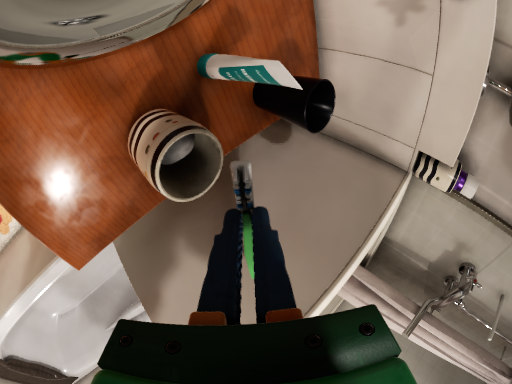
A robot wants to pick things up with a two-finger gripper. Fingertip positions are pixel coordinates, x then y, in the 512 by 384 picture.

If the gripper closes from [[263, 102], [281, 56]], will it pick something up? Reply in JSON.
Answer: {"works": true}

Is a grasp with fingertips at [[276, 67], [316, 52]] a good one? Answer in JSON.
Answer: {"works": false, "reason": "finger_hits_object"}

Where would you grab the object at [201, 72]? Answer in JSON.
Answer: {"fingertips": [[262, 94], [268, 53]]}

